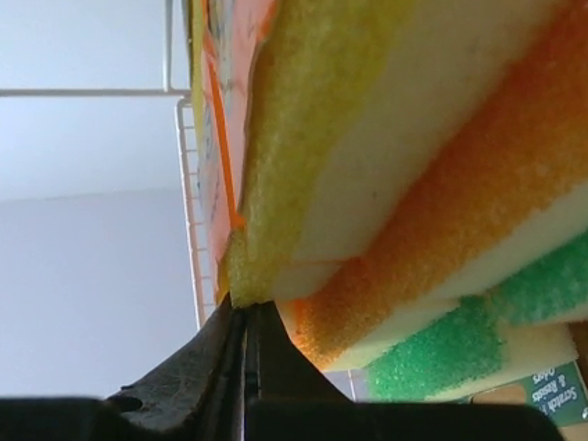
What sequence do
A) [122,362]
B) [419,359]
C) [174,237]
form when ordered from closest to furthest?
1. [419,359]
2. [122,362]
3. [174,237]

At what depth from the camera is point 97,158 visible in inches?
22.34

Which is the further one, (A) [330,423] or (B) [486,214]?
(B) [486,214]

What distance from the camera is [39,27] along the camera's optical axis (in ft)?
1.063

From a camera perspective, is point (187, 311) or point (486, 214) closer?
point (486, 214)

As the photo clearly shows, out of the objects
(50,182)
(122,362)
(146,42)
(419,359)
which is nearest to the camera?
(419,359)

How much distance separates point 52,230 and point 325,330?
63.5cm

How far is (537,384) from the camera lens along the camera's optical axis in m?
0.125

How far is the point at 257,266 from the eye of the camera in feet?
0.369

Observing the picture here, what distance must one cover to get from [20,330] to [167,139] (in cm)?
32.5

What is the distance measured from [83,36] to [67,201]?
0.407 metres

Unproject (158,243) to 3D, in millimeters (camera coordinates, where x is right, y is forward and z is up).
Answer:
(-180, 717, -31)

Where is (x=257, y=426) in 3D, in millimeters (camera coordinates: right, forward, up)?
(-2, 32, -12)

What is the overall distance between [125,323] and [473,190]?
0.668 m

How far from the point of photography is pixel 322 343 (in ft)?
0.467

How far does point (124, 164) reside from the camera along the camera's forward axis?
595 millimetres

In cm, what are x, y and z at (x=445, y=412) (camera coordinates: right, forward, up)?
(0.9, 3.4, -1.2)

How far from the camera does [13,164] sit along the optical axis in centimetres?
55.1

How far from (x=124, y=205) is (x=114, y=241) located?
0.050 m

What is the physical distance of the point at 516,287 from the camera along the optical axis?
100mm

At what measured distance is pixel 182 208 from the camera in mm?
732

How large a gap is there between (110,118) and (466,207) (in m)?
0.436
